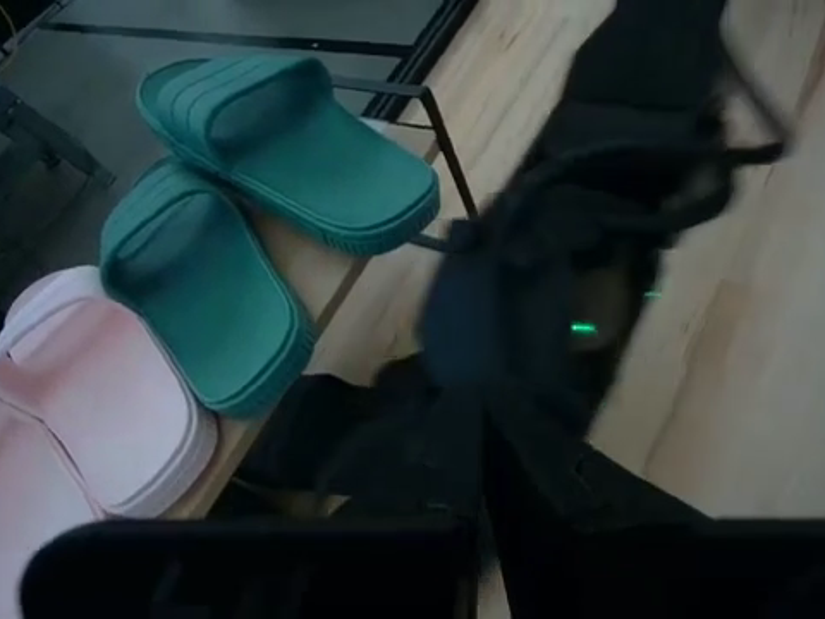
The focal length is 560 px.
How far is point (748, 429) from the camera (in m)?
0.362
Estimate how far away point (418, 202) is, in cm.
32.6
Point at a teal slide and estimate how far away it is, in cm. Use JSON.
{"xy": [246, 117], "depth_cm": 36.4}
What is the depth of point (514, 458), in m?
0.076
